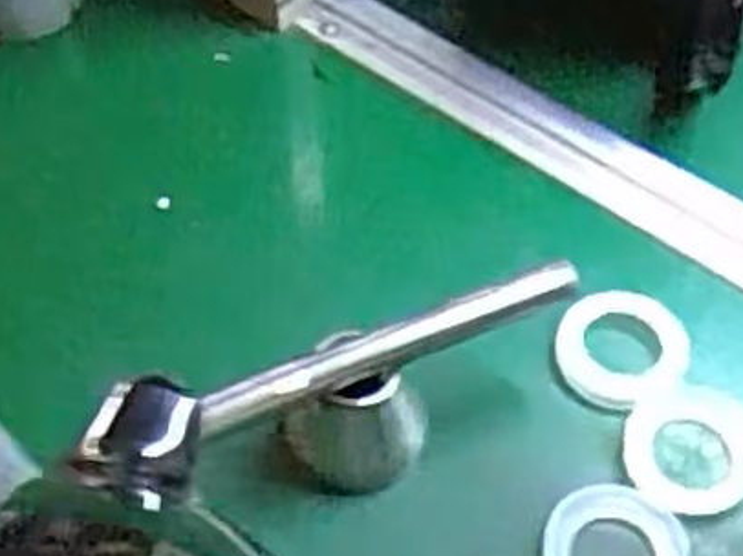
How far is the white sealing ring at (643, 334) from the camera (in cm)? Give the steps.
Opposite edges: (551, 351), (691, 351)
Real size ≈ 6.4 cm
Apparent size = 691 - 551 = 140 px
Focal length ≈ 1320 px
Depth = focal length · real size / apparent size = 1320 · 6.4 / 140 = 60.3 cm
